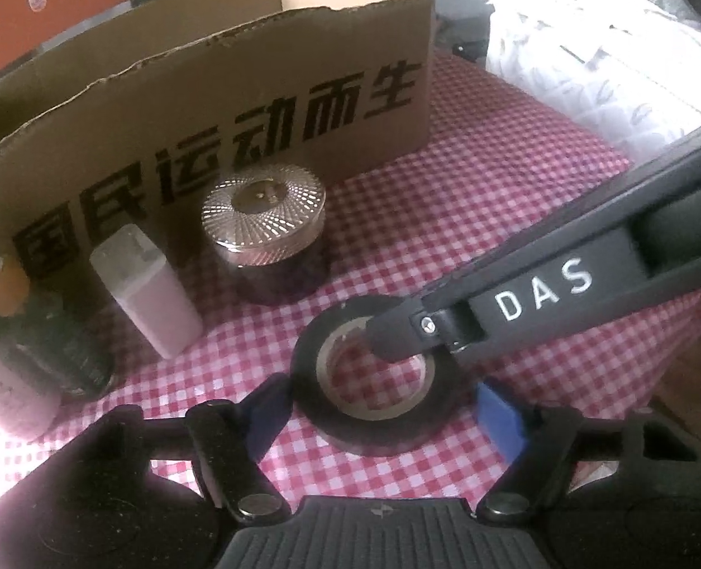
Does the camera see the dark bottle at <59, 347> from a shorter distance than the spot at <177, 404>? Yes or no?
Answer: yes
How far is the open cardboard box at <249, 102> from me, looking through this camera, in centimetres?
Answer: 17.4 centimetres
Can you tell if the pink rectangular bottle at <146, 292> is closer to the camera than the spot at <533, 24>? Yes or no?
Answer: yes
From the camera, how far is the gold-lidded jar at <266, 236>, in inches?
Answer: 6.4 inches
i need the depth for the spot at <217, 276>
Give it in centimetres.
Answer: 20.7 centimetres
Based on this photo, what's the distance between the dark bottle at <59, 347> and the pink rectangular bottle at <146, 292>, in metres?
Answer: 0.047 metres
